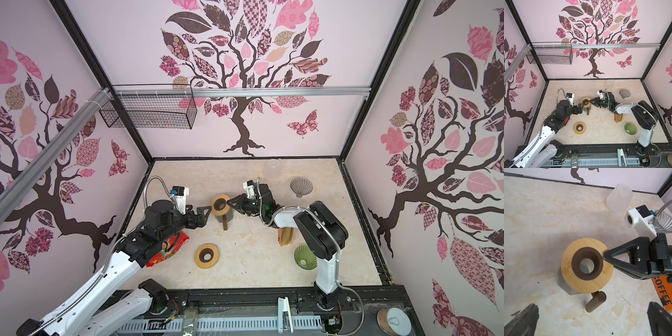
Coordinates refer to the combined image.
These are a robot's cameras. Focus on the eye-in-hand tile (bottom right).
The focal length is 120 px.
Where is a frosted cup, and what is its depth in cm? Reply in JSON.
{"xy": [619, 197], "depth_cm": 47.5}
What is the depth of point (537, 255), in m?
0.323
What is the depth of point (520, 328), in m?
0.074
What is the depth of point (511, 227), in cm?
33.8
